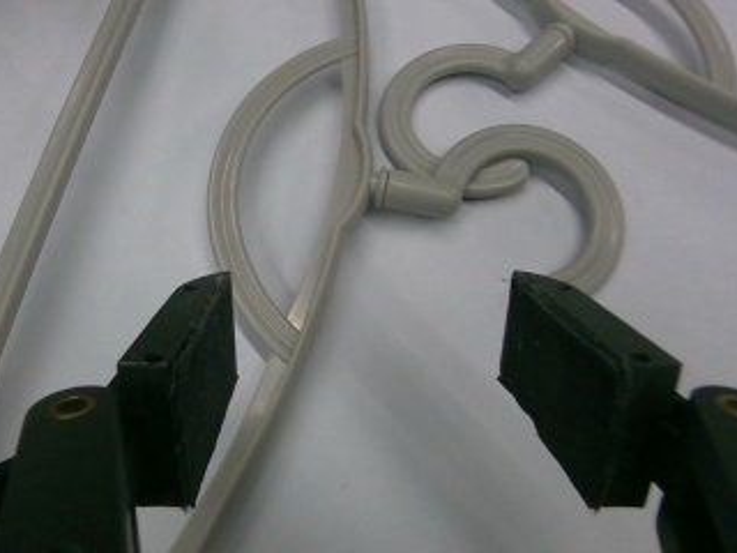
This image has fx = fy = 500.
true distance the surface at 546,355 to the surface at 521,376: 1.1 centimeters
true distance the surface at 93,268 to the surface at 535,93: 17.2 centimeters
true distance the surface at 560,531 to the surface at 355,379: 6.8 centimeters
